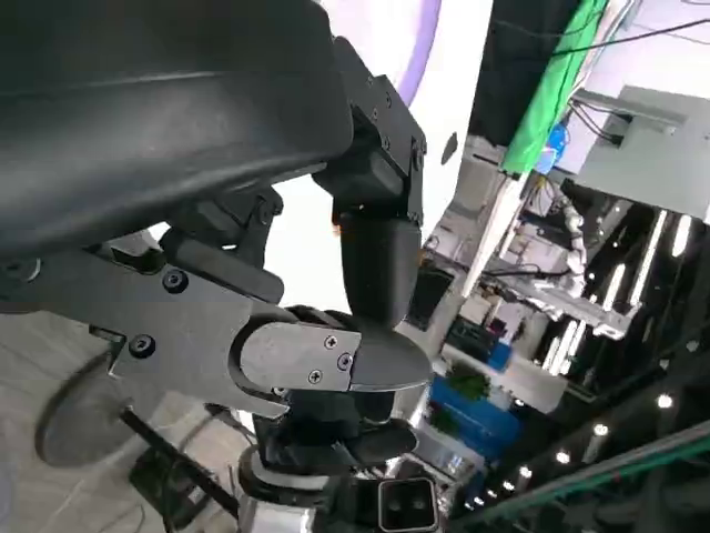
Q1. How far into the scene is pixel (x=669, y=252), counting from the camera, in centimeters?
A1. Close to 435.9 cm.

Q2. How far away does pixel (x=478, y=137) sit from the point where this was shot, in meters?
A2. Depth: 1.041 m.

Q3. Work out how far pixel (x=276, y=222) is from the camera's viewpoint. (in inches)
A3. Depth: 13.7 in.

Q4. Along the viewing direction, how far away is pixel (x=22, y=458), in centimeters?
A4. Estimated at 108.6 cm.

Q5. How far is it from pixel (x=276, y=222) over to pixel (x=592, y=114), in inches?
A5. The distance is about 65.1 in.

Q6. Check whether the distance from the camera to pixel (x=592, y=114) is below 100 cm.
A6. no

